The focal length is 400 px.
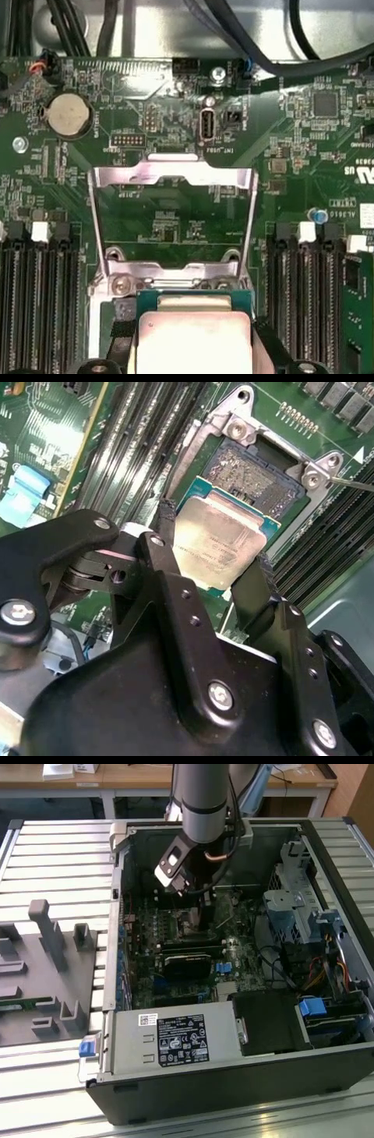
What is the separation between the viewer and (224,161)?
19.1 cm

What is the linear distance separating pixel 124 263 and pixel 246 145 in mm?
79

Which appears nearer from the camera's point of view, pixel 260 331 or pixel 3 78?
pixel 260 331

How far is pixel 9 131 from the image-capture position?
188 mm

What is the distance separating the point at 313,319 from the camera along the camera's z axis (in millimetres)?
184

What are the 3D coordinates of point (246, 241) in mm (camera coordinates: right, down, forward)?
(26, 24, 181)

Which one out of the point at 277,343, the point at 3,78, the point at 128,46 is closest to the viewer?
the point at 277,343

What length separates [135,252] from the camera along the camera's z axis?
0.614 ft

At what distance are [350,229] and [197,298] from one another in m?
0.084

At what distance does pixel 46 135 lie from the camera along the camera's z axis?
188 millimetres

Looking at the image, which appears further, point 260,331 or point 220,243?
point 220,243

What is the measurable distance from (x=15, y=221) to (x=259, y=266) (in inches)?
4.36

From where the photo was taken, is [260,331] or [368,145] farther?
[368,145]

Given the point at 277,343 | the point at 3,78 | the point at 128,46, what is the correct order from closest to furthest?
the point at 277,343, the point at 3,78, the point at 128,46

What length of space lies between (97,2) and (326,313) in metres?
0.194

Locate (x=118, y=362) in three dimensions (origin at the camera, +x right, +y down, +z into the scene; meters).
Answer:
(-0.020, 0.052, 0.119)

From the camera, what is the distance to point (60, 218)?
0.610ft

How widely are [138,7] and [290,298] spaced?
16.4 cm

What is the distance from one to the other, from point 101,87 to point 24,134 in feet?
0.141

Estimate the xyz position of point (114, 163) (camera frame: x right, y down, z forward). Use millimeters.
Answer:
(-34, -11, 188)

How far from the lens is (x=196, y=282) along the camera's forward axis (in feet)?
0.586

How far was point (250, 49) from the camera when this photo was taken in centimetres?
16.2

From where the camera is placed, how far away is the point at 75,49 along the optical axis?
0.659 ft
